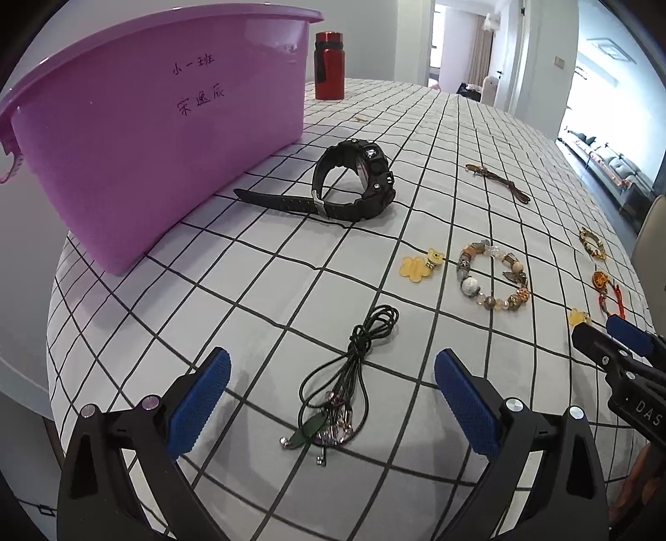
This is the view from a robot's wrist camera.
- Which one is closer up, the spot at pixel (236, 482) or the spot at pixel (160, 99)?
- The spot at pixel (236, 482), I think.
- Say the depth of the spot at pixel (323, 447). Report lengths in centimetres.
- Somewhere near 10.1 cm.
- Of the spot at pixel (180, 369) and the spot at pixel (485, 311), which lies nearer to the camera?
- The spot at pixel (180, 369) is nearer.
